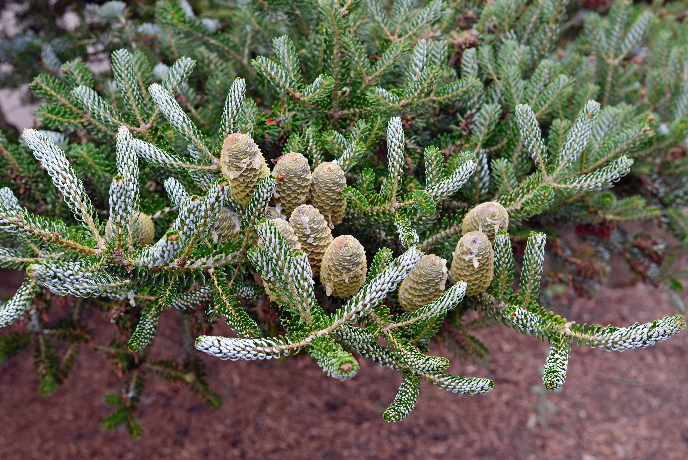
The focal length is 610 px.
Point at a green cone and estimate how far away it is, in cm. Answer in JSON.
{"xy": [242, 166], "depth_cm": 46.8}
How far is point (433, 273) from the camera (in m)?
0.468
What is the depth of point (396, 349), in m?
0.473
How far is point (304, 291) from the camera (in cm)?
43.5
